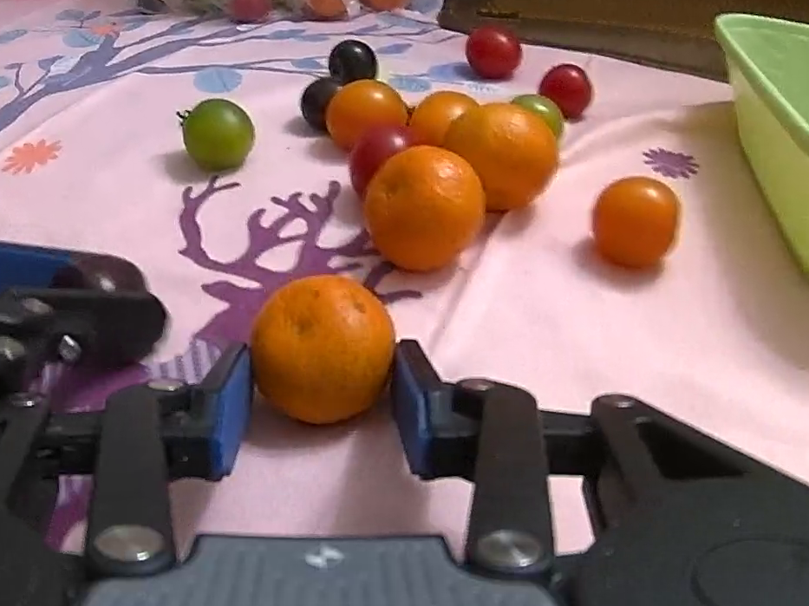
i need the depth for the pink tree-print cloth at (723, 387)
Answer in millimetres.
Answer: ~148 mm.
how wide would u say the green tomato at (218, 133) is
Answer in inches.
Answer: ~1.2 in.
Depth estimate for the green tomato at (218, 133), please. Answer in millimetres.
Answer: ~259 mm.
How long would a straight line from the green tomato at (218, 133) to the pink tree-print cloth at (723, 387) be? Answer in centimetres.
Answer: ~20.4 cm.
